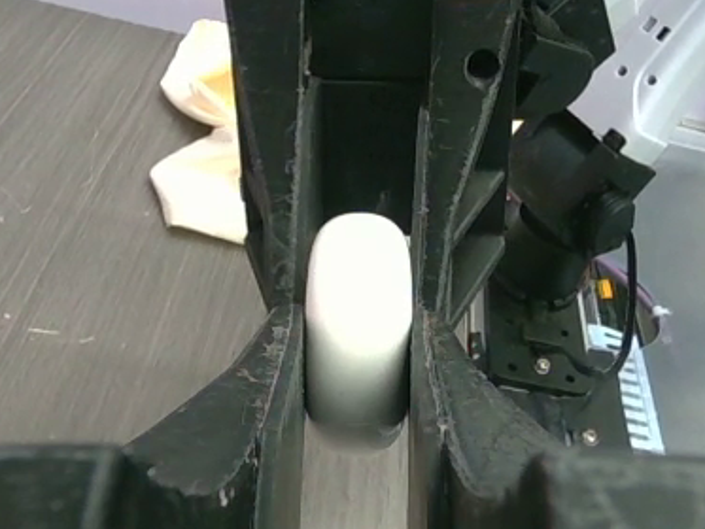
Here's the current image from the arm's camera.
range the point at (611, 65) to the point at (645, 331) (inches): 8.6
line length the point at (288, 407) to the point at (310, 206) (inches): 3.5
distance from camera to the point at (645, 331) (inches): 21.6
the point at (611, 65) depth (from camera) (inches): 16.5
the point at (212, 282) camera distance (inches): 19.8
